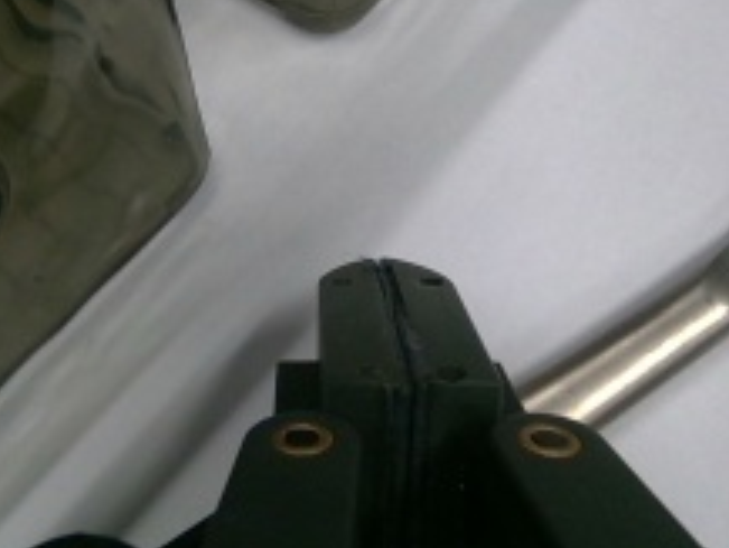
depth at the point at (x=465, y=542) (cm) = 7.8
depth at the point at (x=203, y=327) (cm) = 11.6
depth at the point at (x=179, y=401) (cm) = 11.1
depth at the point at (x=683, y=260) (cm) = 12.3
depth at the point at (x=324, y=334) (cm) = 8.4
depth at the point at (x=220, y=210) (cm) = 12.4
